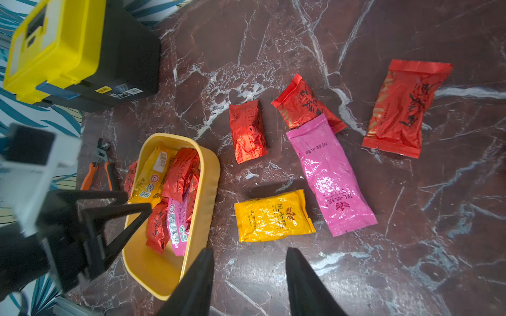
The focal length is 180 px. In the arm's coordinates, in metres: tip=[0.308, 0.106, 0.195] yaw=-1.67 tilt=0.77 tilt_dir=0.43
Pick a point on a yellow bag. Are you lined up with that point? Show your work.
Yellow bag: at (271, 218)
Where the gripper would land if lowered straight down: (302, 217)
Gap right in the picture ≈ -0.040 m
Gap up in the picture ≈ -0.004 m
Picture right, in the arm's axes = (cos(yaw), sin(yaw)) = (cos(-1.67), sin(-1.67)) = (-0.099, -0.995)
Picture up, in the arm's axes = (-sin(yaw), cos(yaw)) = (0.995, -0.099)
Move = gap right × picture right + gap up × picture up = -0.040 × (-0.099, -0.995) + (-0.004) × (0.995, -0.099) = (0.000, 0.040) m
New position = tip + move = (0.308, 0.106) + (0.000, 0.040) = (0.308, 0.146) m
Distance to move = √(0.000² + 0.040²) = 0.040 m
Lined up (within 0.02 m)? 0.040 ≥ 0.02, so no
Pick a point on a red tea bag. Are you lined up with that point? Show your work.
Red tea bag: at (297, 104)
Where the gripper would land if lowered straight down: (302, 217)
Gap right in the picture ≈ 0.004 m
Gap up in the picture ≈ 0.144 m
Picture right, in the arm's axes = (cos(yaw), sin(yaw)) = (cos(-1.67), sin(-1.67)) = (-0.099, -0.995)
Picture up, in the arm's axes = (-sin(yaw), cos(yaw)) = (0.995, -0.099)
Move = gap right × picture right + gap up × picture up = 0.004 × (-0.099, -0.995) + 0.144 × (0.995, -0.099) = (0.143, -0.018) m
New position = tip + move = (0.308, 0.106) + (0.143, -0.018) = (0.451, 0.088) m
Distance to move = √(0.143² + (-0.018)²) = 0.144 m
Lined up (within 0.02 m)? 0.144 ≥ 0.02, so no
